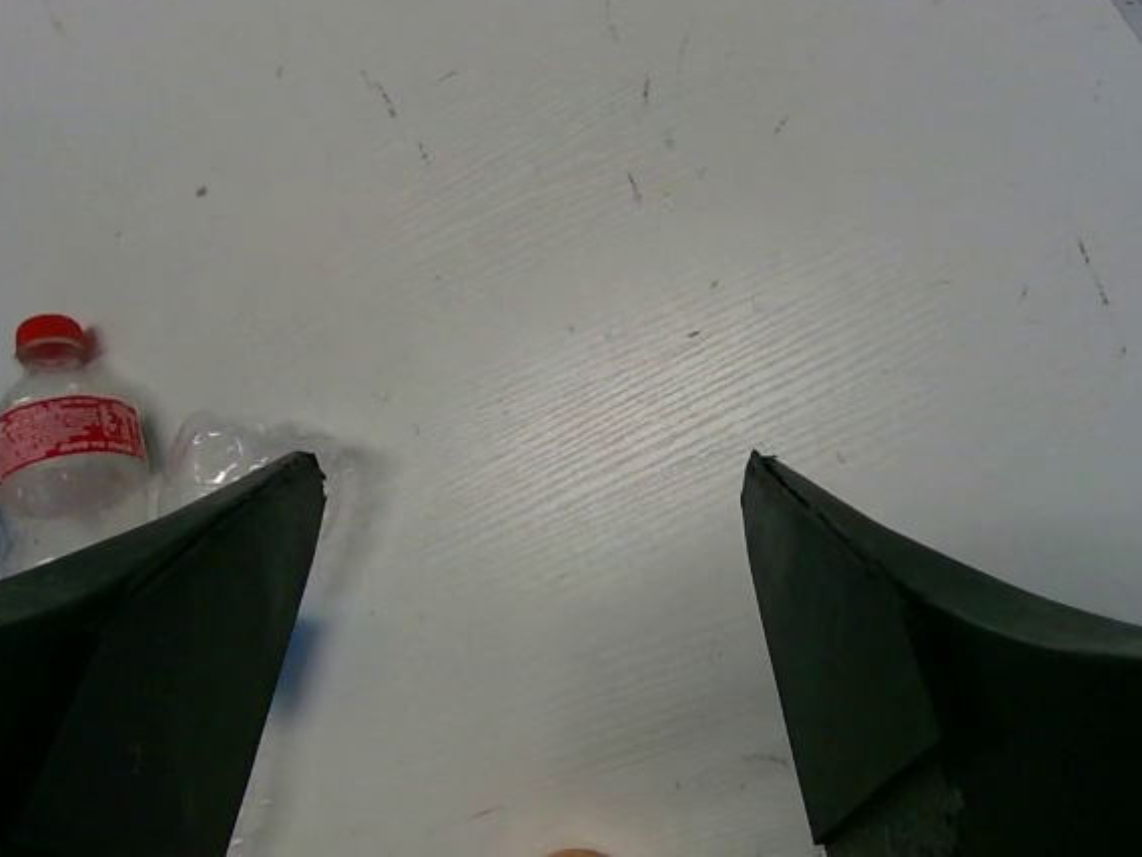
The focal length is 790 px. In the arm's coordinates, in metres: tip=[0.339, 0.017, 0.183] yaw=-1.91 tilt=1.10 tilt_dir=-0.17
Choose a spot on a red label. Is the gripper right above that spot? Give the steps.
Red label: pixel (71, 424)
Spot straight below the gripper: (687, 508)
Offset right in the image: about -0.269 m
Offset up in the image: about 0.035 m
Image right, in the arm's axes = (cos(yaw), sin(yaw)) = (cos(-1.91), sin(-1.91)) = (-0.333, -0.943)
Image up, in the arm's axes = (-sin(yaw), cos(yaw)) = (0.943, -0.333)
Move = offset right * image right + offset up * image up = -0.269 * (-0.333, -0.943) + 0.035 * (0.943, -0.333) = (0.123, 0.242) m
New position = tip + move = (0.339, 0.017) + (0.123, 0.242) = (0.462, 0.259) m
Distance to move = sqrt(0.123^2 + 0.242^2) = 0.271 m
Lined up (within 0.02 m)? 0.271 >= 0.02, so no
